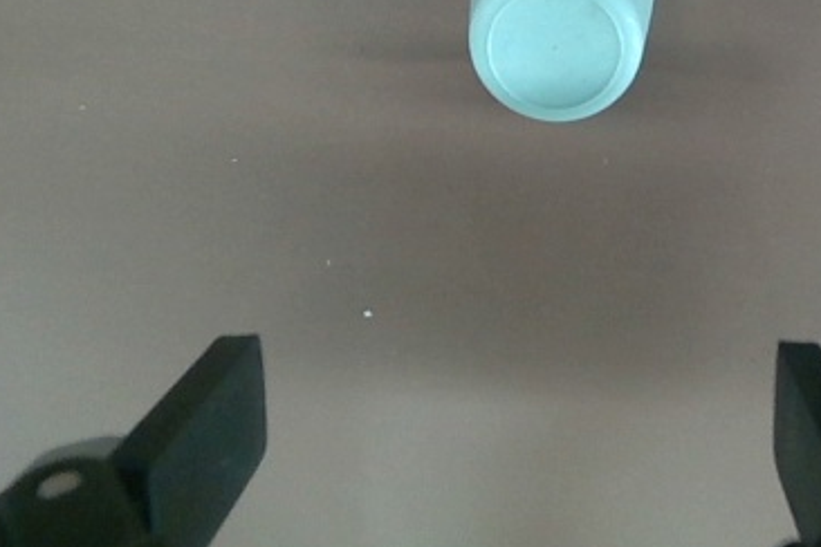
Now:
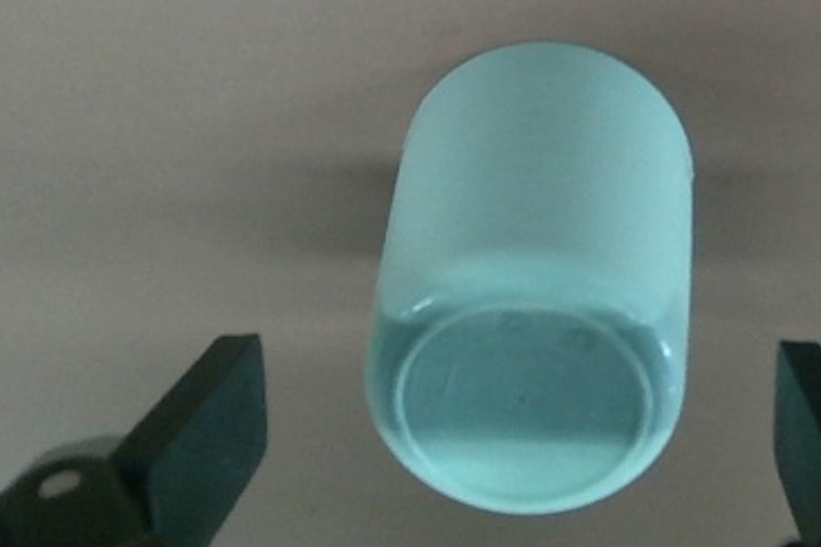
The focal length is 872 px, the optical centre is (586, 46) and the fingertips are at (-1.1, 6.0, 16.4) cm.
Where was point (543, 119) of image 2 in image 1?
out of view
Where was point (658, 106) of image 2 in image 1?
out of view
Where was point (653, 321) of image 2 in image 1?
[629, 7]
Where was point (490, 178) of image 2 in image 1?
out of view
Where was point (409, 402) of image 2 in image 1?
[494, 45]
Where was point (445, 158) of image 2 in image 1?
out of view
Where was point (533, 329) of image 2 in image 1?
[563, 1]
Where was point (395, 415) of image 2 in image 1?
[487, 51]
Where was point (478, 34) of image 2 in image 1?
out of view
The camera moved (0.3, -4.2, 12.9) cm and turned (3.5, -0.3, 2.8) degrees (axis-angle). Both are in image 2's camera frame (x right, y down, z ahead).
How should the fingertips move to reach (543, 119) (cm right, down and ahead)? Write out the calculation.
In image 1: out of view, so can't triangulate
Estimated depth ≈ 18.4 cm
Right of the camera = (x - centre x) * depth / focal length = (543 - 586) * 18.4 / 872 = -0.9 cm
Down from the camera = (y - centre y) * depth / focal length = (119 - 46) * 18.4 / 872 = 1.5 cm
From the fingertips = (right, down, depth) - fingertips = (-0.9, 1.5, 18.4) - (-1.1, 6.0, 16.4) = (0.2, -4.5, 2.0) cm
Would closing now pinch that exact spot? no
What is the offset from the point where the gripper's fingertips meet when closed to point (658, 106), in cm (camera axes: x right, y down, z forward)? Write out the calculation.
In image 1: out of view, so can't triangulate
Estimated depth ≈ 21.1 cm
Right of the camera = (x - centre x) * depth / focal length = (658 - 586) * 21.1 / 872 = 1.7 cm
Down from the camera = (y - centre y) * depth / focal length = (106 - 46) * 21.1 / 872 = 1.5 cm
From the fingertips = (right, down, depth) - fingertips = (1.7, 1.5, 21.1) - (-1.1, 6.0, 16.4) = (2.8, -4.5, 4.7) cm
Would closing now pinch that exact spot? no
